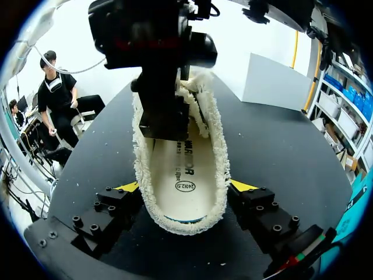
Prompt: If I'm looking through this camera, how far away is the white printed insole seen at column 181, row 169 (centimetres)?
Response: 11.3 centimetres

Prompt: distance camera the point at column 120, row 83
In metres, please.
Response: 1.301 metres

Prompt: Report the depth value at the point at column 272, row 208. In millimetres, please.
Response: 56 millimetres

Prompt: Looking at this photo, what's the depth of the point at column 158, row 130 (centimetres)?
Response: 9.5 centimetres

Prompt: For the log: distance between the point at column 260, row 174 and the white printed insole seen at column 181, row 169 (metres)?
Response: 0.109 metres

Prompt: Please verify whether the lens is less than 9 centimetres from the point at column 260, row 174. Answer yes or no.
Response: no

